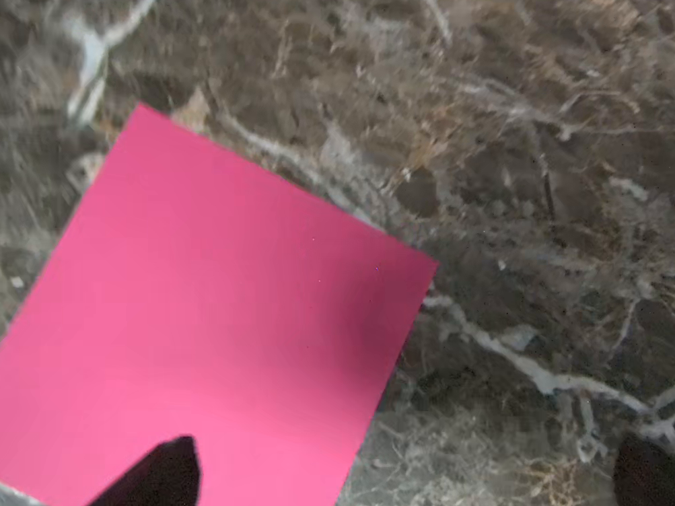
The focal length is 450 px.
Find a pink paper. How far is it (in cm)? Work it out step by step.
Position in the image: (215, 317)
Opposite edges: (40, 277), (358, 446)
Size in the image = √((358 − 40)² + (446 − 277)²) = 360 px
Physical size ≈ 12.0 cm
Depth = focal length × physical size ÷ size in the image = 450 × 12.0 ÷ 360 = 15.0 cm
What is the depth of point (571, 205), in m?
0.173
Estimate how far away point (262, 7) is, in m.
0.170
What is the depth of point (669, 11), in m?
0.188
